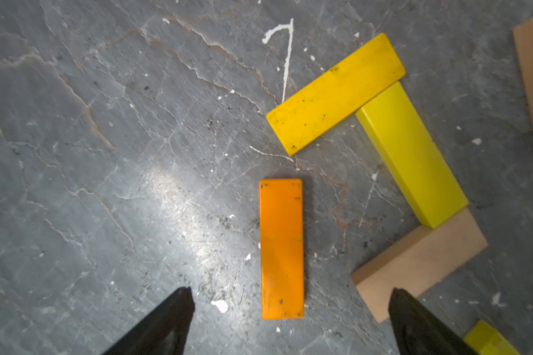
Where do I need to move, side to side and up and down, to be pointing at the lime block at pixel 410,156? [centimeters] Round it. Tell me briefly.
About 7 cm right and 4 cm up.
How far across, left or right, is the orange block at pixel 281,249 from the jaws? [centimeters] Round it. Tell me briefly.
Close to 1 cm left.
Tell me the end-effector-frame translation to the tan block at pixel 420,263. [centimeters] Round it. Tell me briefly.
Move 8 cm right, 2 cm down and 4 cm forward.
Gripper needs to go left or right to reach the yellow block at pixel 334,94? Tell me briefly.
It's right for the yellow block at pixel 334,94.
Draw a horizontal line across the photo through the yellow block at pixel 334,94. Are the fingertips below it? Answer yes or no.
Yes.
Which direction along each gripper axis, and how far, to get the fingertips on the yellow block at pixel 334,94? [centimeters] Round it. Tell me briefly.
Move 2 cm right, 7 cm up and 8 cm forward.
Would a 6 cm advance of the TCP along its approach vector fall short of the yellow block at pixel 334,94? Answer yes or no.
yes
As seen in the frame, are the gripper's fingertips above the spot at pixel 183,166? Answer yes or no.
No.
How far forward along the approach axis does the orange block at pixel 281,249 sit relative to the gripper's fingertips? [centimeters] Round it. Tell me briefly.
Something like 4 cm.
